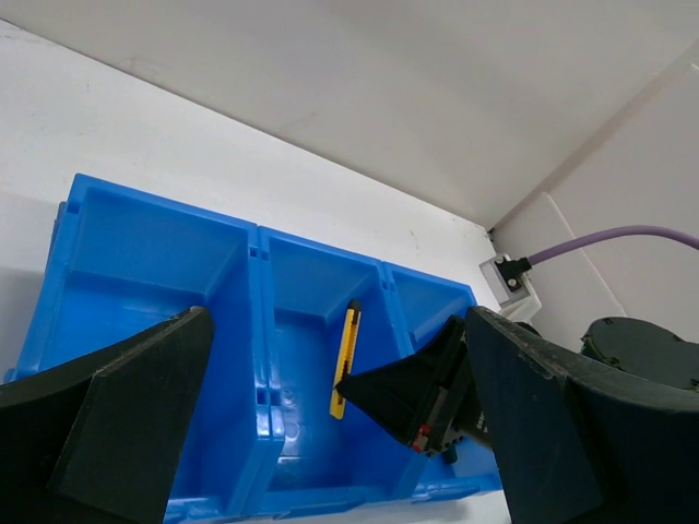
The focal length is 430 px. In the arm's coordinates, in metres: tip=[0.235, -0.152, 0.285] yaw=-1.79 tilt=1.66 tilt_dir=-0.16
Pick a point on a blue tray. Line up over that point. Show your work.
Blue tray: pixel (137, 257)
Where the gripper would land: (139, 512)
Error right in the image ≈ -0.078 m
Error up in the image ≈ 0.192 m
Image right, in the arm's axes = (cos(yaw), sin(yaw)) = (cos(-1.79), sin(-1.79)) = (-0.217, -0.976)
Image up, in the arm's axes = (-sin(yaw), cos(yaw)) = (0.976, -0.217)
Move = error right × image right + error up × image up = -0.078 × (-0.217, -0.976) + 0.192 × (0.976, -0.217) = (0.204, 0.034) m
Target = tip + move = (0.235, -0.152) + (0.204, 0.034) = (0.439, -0.118) m
Distance to move = √(0.204² + 0.034²) = 0.207 m
Lined up before moving (within 0.02 m)? 0.207 ≥ 0.02, so no
